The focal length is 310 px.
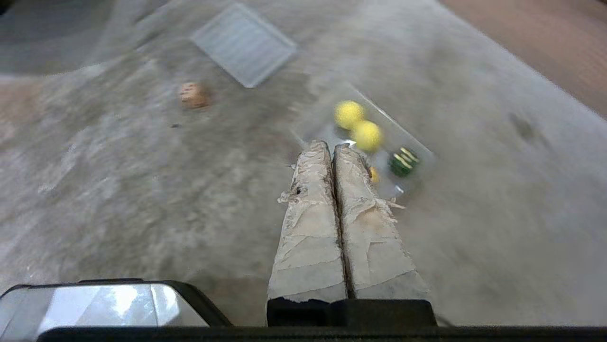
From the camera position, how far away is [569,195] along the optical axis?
655 mm

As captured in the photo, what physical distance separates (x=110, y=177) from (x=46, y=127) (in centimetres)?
27.4

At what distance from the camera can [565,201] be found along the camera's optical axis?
65.1 cm

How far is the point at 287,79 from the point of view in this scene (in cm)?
82.0

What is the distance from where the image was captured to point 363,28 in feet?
2.822

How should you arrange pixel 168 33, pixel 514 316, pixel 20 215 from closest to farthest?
1. pixel 514 316
2. pixel 20 215
3. pixel 168 33

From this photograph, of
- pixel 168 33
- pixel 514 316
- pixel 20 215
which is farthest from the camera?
pixel 168 33

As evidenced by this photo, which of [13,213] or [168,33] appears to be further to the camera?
[168,33]

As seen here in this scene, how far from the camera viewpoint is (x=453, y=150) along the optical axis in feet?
2.331

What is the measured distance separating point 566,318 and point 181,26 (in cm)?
118.5

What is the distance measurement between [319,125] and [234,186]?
0.255 metres

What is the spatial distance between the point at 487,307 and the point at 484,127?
401 millimetres

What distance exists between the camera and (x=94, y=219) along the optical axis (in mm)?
728

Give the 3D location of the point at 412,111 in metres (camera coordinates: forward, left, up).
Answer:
(0.754, -0.269, 0.151)

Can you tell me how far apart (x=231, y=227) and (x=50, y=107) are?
656 millimetres

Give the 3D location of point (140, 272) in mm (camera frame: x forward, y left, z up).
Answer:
(674, 362, -221)

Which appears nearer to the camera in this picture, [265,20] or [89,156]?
[89,156]

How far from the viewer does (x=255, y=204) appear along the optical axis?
0.706m

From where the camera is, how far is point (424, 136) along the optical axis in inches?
28.66

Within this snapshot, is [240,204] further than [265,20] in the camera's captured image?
No

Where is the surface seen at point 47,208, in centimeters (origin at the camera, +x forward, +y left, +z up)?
(74.8, 63.2, -8.9)

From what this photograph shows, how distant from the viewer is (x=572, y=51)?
0.784 meters

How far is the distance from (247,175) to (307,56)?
14.75 inches
